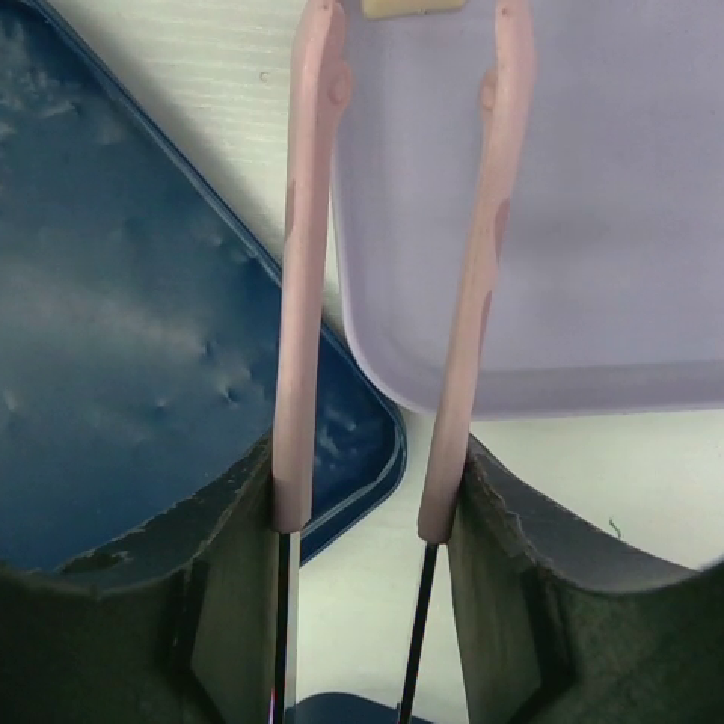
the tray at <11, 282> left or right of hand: left
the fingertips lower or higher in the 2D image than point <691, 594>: higher
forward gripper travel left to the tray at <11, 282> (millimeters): 59
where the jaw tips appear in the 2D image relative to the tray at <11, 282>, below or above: below
